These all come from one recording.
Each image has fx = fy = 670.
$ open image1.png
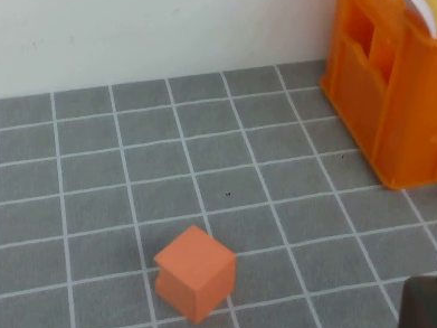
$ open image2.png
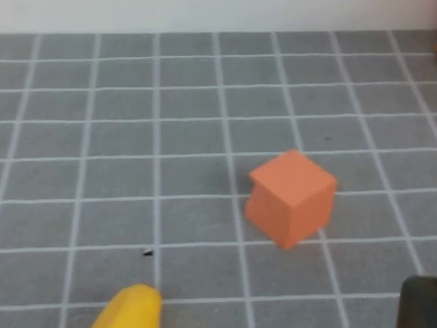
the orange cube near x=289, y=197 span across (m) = 0.056
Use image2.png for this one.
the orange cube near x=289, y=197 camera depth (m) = 0.386
